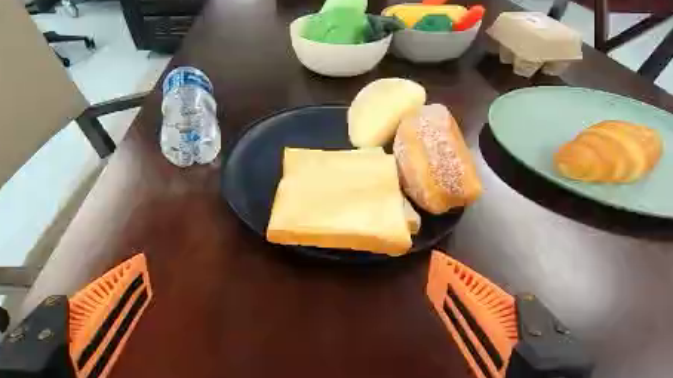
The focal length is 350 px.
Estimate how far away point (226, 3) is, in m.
0.910
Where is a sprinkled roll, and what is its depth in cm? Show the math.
Position in the image: (438, 159)
Edges: (399, 174), (466, 147)
Size in pixels = sqrt((466 - 399)**2 + (174 - 147)**2) = 72 px
Actual size ~ 6.2 cm
Distance = focal length * actual size / size in pixels = 350 * 6.2 / 72 = 30.1 cm
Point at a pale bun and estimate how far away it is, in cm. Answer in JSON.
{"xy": [384, 110], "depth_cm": 38.6}
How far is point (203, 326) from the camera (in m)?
0.254
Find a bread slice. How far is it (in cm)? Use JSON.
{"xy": [341, 197], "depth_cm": 30.1}
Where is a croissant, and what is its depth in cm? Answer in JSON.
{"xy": [609, 150], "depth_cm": 35.2}
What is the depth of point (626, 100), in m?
0.468
